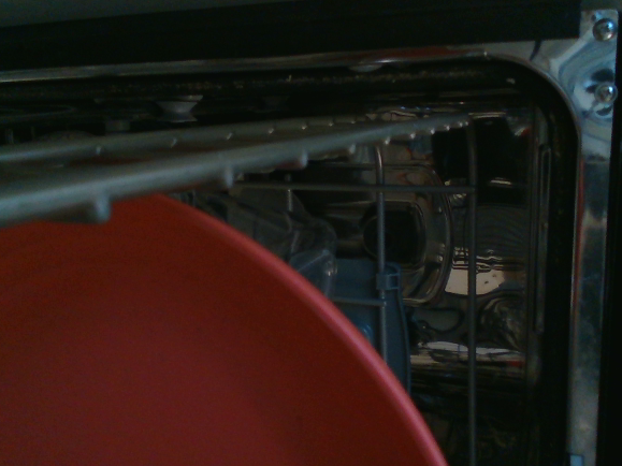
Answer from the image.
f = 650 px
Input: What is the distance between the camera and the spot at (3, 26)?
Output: Around 406 mm.
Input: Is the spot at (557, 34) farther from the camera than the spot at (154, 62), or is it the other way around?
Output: The spot at (154, 62).
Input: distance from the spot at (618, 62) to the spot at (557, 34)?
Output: Around 30 mm.
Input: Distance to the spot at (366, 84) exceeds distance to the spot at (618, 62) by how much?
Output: Around 54 mm.
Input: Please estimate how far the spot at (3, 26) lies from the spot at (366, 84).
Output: Around 235 mm.
